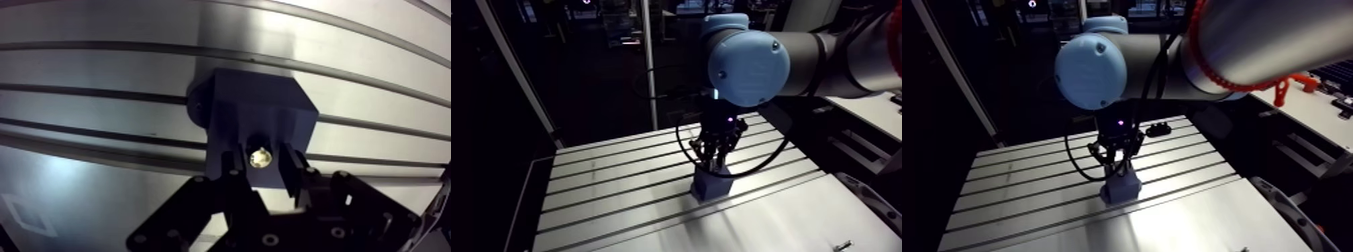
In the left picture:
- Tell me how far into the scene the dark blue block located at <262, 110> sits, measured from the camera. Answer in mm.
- 169 millimeters
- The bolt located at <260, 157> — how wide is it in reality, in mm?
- 15 millimeters
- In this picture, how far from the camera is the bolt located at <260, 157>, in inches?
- 6.8 inches
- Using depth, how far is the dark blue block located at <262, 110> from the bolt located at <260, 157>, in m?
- 0.032 meters
